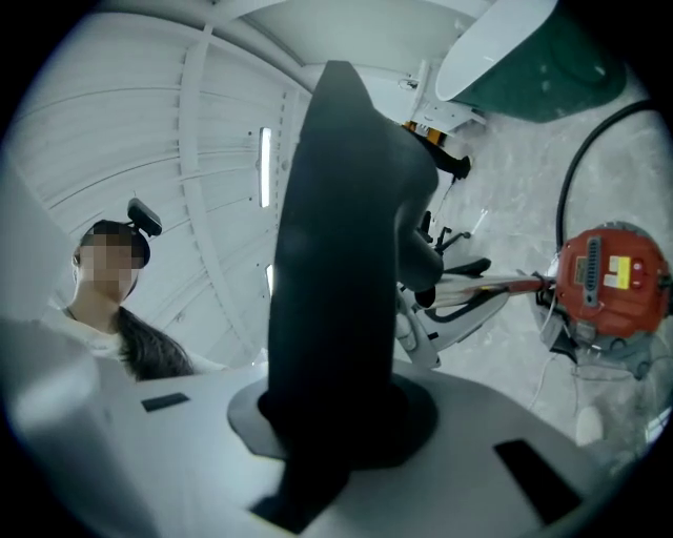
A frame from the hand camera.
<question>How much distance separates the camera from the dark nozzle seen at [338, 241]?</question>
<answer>7cm.</answer>
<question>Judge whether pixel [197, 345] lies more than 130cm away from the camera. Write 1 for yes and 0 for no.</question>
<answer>1</answer>
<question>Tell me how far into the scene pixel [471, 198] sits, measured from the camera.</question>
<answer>117cm.</answer>
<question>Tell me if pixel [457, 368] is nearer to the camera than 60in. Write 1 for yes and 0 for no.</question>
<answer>1</answer>
